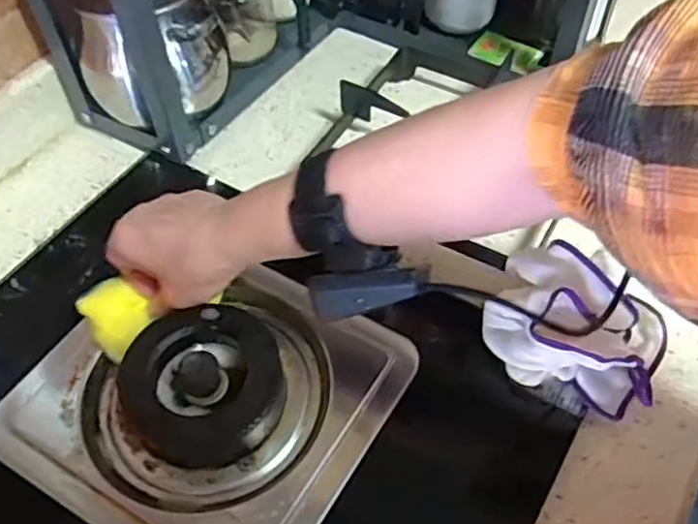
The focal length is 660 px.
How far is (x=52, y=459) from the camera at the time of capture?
0.42 meters

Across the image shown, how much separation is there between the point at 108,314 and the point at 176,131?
0.596 ft

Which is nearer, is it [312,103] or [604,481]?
[604,481]

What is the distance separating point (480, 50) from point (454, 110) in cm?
37.3

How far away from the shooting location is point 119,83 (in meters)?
0.58

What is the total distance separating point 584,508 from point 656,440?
7.2cm

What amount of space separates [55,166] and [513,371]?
0.43 meters

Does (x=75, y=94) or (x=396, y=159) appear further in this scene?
(x=75, y=94)

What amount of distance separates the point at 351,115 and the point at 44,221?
27.7 centimetres

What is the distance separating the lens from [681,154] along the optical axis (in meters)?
0.23

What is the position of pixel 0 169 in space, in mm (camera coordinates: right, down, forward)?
(-301, -79, 593)

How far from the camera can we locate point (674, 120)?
0.759 feet

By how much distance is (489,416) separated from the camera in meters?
0.58

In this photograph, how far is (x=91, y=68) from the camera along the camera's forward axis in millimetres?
582

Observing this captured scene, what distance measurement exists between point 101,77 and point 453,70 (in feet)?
1.03

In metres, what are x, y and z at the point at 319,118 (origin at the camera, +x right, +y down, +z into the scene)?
(-0.026, -0.135, 0.637)

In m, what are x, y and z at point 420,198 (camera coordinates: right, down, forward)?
(0.036, -0.031, 0.332)

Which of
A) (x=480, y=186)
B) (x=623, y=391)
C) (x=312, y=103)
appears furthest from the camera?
(x=312, y=103)

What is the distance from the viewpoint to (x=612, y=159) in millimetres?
247

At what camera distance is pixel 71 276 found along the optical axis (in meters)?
0.69

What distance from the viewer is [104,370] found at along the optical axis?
47.0 cm

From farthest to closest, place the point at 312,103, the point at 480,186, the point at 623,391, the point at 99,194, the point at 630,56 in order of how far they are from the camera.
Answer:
the point at 312,103 → the point at 99,194 → the point at 623,391 → the point at 480,186 → the point at 630,56
